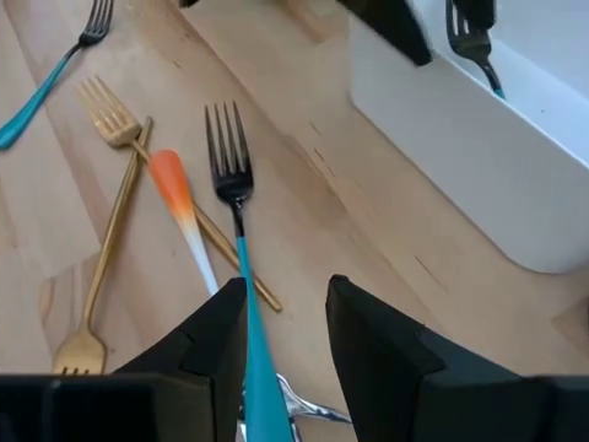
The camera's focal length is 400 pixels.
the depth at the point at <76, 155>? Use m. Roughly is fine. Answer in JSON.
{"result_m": 0.27}
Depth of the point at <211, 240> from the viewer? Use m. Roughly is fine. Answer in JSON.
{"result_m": 0.23}
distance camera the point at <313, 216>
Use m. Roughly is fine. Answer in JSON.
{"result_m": 0.24}
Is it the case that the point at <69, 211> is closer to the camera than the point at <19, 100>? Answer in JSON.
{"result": true}
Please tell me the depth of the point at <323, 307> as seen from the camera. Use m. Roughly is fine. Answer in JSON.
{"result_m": 0.21}
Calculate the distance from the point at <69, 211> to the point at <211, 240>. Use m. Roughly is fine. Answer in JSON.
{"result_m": 0.10}
